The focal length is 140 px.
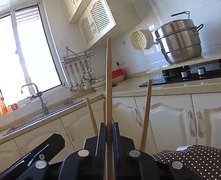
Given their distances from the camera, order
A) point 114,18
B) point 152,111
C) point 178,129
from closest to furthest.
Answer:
1. point 178,129
2. point 152,111
3. point 114,18

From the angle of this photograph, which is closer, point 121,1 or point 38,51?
point 121,1

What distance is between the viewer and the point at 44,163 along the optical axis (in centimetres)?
6.2

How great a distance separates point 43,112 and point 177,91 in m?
1.374

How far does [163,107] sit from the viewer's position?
68.8 centimetres

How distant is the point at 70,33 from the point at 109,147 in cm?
183.6

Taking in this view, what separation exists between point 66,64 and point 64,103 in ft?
1.577

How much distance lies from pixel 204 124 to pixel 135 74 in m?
1.198

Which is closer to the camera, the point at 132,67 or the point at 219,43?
the point at 219,43

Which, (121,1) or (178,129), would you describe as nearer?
(178,129)

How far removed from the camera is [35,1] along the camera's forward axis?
1476 millimetres

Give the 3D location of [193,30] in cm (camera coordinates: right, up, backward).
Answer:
(48.0, 34.8, -62.8)

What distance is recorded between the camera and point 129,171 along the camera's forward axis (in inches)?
2.59

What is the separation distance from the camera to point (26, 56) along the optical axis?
1460 mm

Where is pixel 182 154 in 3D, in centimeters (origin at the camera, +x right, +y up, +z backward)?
(17.9, -15.8, -27.8)

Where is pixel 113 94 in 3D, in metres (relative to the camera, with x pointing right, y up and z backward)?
(0.025, -0.035, -1.070)

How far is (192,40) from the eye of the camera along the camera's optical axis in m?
0.645

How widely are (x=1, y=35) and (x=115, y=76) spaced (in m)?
1.651

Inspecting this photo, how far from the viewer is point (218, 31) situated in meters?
0.681

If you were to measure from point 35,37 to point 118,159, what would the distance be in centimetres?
191.4

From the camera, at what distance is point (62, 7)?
160.9cm

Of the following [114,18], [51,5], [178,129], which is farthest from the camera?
[51,5]

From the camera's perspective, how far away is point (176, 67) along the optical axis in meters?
0.763
